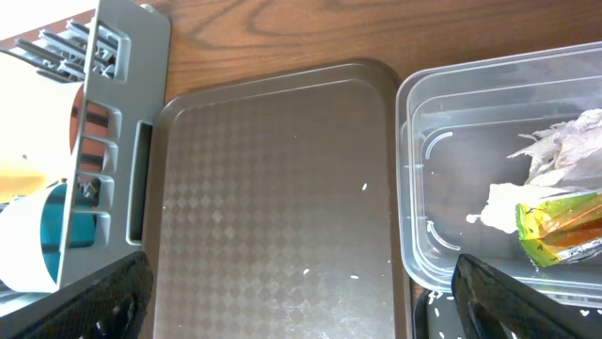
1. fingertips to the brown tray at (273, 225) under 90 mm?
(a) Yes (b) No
b
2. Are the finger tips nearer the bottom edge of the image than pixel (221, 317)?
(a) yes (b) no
b
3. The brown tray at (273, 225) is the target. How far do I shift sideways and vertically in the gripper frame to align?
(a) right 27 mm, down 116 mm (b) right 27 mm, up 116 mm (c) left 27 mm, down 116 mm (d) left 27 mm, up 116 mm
c
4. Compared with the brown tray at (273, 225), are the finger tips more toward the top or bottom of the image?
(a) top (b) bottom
b
